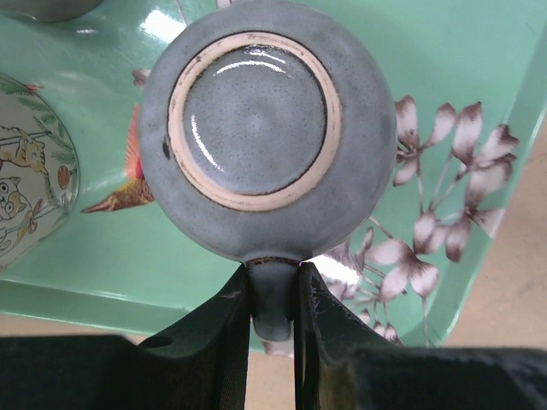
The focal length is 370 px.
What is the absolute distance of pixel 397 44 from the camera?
19.5 centimetres

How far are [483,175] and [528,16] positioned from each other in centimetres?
9.1

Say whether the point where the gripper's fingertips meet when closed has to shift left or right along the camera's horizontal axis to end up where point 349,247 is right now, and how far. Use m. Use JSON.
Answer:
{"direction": "right", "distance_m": 0.045}

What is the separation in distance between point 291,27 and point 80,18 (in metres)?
0.129

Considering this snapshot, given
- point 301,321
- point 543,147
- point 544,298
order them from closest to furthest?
point 301,321 → point 543,147 → point 544,298

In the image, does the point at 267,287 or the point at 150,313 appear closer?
the point at 267,287

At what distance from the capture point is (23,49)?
0.188m

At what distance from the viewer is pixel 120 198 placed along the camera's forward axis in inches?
8.37

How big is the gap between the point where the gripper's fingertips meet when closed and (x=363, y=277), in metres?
0.106

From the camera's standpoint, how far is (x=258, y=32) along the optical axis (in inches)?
4.36

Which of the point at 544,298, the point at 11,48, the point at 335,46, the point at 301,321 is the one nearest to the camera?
the point at 301,321

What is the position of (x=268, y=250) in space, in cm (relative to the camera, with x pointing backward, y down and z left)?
(-11.9, 1.5, 0.1)

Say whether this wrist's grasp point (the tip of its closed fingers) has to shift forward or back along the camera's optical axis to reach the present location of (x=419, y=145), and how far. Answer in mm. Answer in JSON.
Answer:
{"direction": "forward", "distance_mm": 64}

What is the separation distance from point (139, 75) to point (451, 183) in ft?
0.618

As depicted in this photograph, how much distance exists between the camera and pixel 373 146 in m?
0.115

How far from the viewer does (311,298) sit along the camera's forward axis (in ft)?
0.337

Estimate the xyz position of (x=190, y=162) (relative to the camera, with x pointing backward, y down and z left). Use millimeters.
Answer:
(-114, -13, 25)

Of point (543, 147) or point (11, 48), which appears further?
point (543, 147)

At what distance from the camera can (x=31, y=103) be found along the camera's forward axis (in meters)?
0.182

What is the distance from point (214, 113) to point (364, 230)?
0.143 metres

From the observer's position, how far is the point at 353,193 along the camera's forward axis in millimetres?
116

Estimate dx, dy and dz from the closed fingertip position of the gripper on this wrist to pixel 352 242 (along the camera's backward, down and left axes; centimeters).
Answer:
(-8.0, -0.3, -4.7)

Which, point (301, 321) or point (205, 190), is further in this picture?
point (205, 190)

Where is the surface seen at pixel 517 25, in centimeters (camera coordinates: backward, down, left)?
(-19.5, -10.1, -13.7)

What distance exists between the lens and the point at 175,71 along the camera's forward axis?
0.373 ft

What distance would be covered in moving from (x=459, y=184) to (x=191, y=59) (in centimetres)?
18.0

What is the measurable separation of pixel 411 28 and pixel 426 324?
188mm
